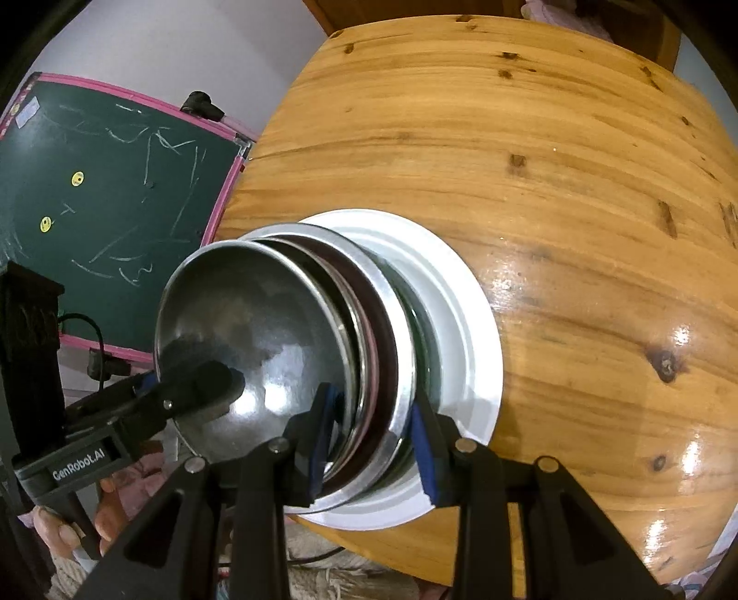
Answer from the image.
I'd like to know the distance between the top steel bowl at 249,342 and the surface at 374,525. Give it in mm. Just the number.
Answer: 140
What distance is the white plate at 461,323 from the camera at in mm? Just the number.
Answer: 153
what depth is the top steel bowl at 249,342 at
Give it in mm. Just the number.
Answer: 135
What's the depth to the surface at 241,265 in mm? Just the number.
Answer: 118
